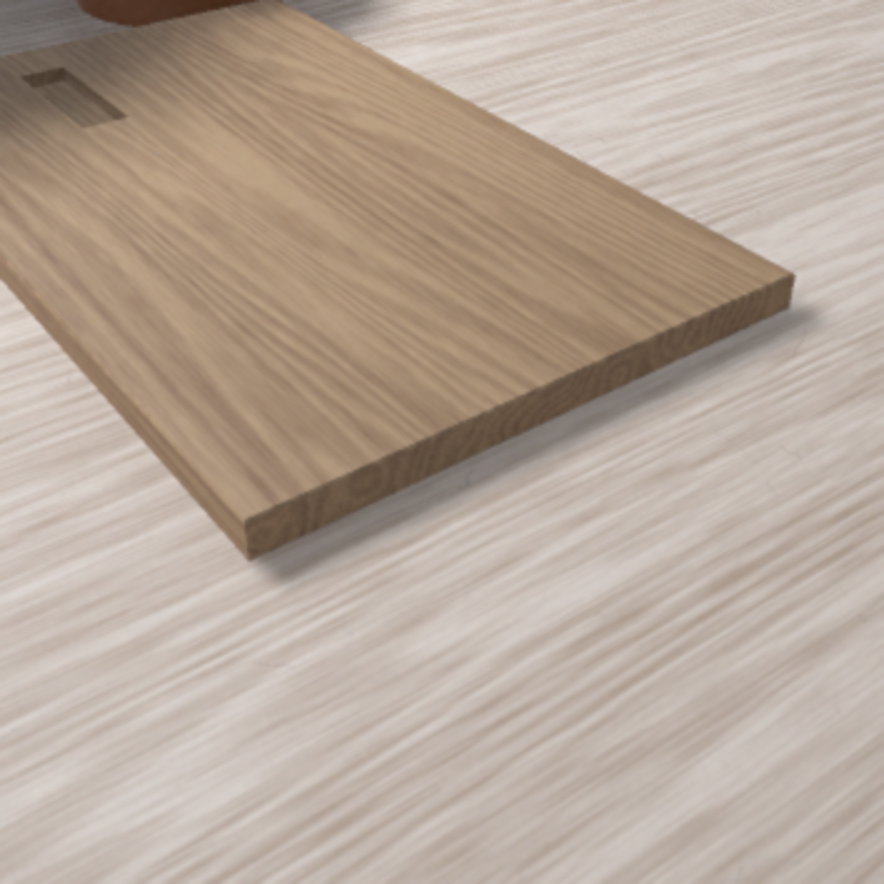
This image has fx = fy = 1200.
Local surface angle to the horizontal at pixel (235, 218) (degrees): 0
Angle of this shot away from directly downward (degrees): 52
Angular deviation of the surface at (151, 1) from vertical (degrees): 7
